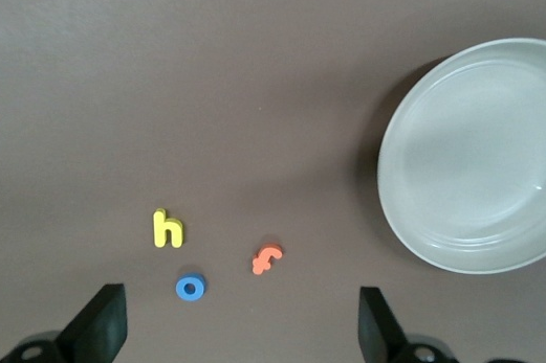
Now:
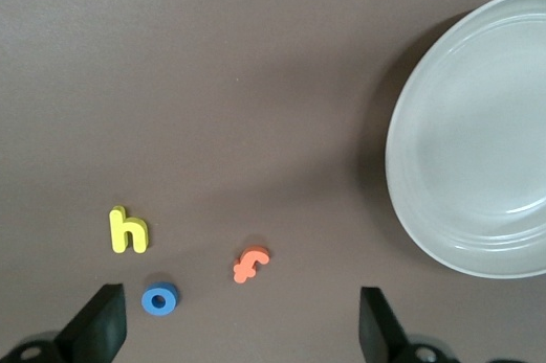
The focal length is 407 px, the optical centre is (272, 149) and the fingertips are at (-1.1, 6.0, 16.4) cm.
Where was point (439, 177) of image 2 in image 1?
[422, 188]
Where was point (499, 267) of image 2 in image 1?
[473, 264]
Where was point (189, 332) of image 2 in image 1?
[213, 316]
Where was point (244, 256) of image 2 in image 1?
[262, 252]
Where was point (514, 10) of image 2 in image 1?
[483, 57]
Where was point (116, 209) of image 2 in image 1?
[159, 211]
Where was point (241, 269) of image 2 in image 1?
[259, 262]
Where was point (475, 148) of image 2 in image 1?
[452, 164]
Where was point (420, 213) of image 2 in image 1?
[406, 218]
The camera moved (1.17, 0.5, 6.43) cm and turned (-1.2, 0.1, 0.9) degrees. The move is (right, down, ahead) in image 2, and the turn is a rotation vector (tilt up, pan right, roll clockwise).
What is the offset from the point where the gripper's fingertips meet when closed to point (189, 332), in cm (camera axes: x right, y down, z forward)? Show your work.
In image 1: (213, 316)
Lens distortion: small
Without the rotation = (213, 316) rotated by (1.2, -0.1, -0.9) degrees = (215, 307)
Parallax in x = 215 - 189 = 26 px
Pixels from centre = 215 - 272 = -57 px
Depth = (focal length * move right - pixels from centre * move ahead) / parallax = (407 * 1.17 - (-57) * 6.43) / 26 = (476.19 - (-366.51)) / 26 = 842.7 / 26 = 32.4 cm
Right of the camera: about -6.7 cm
Down from the camera: about 14.7 cm
Offset = (right, down, depth) - fingertips = (-6.7, 14.7, 32.4) - (-1.1, 6.0, 16.4) = (-5.6, 8.7, 16.0) cm
Would closing now pinch that exact spot? no
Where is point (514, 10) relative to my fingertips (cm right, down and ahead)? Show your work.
In image 1: (483, 57)
Lens distortion: small
Without the rotation = (483, 57) rotated by (1.2, -0.1, -0.9) degrees = (482, 45)
Parallax in y = 45 - 10 = 35 px
Pixels from centre = 45 - 149 = -104 px
Depth = (focal length * move down - pixels from centre * move ahead) / parallax = (407 * 0.5 - (-104) * 6.43) / 35 = (203.5 - (-668.72)) / 35 = 872.22 / 35 = 24.9 cm
Right of the camera = (x - centre x) * depth / focal length = (514 - 272) * 24.9 / 407 = 14.8 cm
Down from the camera = (y - centre y) * depth / focal length = (10 - 149) * 24.9 / 407 = -8.5 cm
Offset = (right, down, depth) - fingertips = (14.8, -8.5, 24.9) - (-1.1, 6.0, 16.4) = (15.9, -14.5, 8.5) cm
Would closing now pinch that exact spot? no
